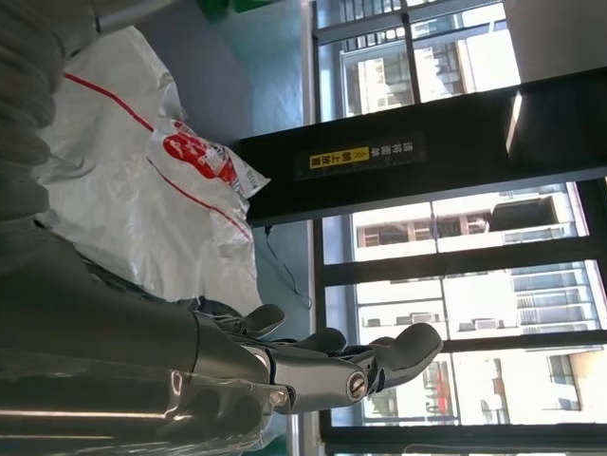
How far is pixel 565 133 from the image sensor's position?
1.728ft

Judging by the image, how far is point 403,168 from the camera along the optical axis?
598 mm

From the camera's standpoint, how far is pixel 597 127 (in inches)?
20.18

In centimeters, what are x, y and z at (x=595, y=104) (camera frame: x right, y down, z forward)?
(39.2, -16.6, 52.1)

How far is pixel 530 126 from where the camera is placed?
546 mm

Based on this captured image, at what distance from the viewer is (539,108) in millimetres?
549

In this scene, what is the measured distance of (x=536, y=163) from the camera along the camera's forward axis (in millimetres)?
531

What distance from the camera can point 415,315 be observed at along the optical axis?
3.07 metres

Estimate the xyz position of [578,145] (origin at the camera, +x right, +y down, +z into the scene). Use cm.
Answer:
(36.4, -10.9, 51.6)

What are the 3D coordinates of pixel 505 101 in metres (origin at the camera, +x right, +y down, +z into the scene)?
(0.292, -0.182, 0.570)

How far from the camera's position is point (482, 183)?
1.801 feet

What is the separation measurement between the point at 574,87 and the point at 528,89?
57 millimetres

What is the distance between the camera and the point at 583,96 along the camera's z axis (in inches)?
20.87
